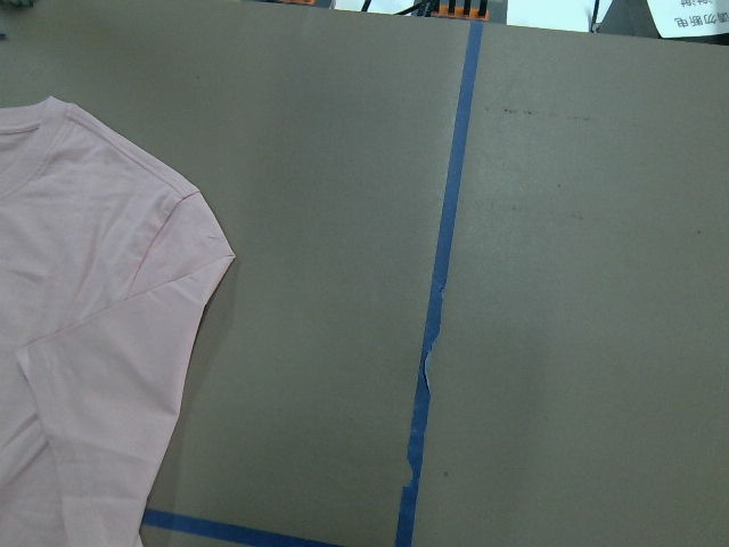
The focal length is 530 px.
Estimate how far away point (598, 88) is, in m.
0.404
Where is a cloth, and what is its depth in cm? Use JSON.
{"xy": [115, 251], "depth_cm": 38.8}
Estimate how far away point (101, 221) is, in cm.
39.6
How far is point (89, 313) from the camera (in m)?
0.376
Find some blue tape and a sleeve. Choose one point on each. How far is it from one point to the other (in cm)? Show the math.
Blue tape: pixel (408, 500), depth ≈ 33.1 cm
Sleeve: pixel (105, 376), depth ≈ 36.3 cm
Gap across the image ≈ 21.8 cm
Depth gap = 36.3 - 33.1 = 3.2 cm
Total distance = √(gap across the image² + depth gap²) = √(21.8² + 3.2²) = 22.0 cm
